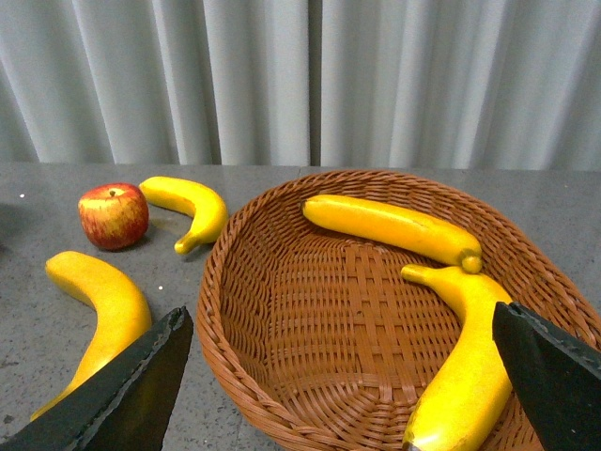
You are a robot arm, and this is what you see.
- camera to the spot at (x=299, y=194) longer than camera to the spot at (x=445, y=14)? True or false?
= false
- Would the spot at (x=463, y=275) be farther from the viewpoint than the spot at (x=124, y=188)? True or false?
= false
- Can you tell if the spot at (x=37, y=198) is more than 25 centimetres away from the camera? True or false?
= true
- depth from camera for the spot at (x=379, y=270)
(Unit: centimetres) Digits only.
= 36.8
